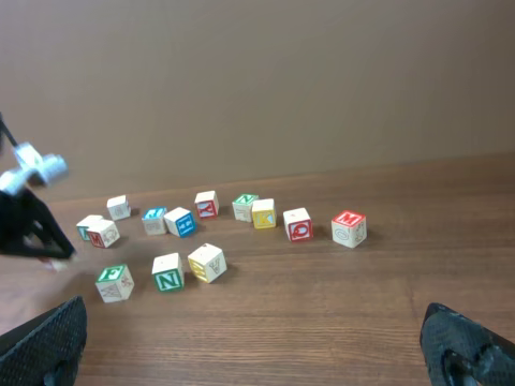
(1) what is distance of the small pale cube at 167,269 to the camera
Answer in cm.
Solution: Around 38.5 cm.
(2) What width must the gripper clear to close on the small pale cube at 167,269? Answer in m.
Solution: Around 0.033 m.
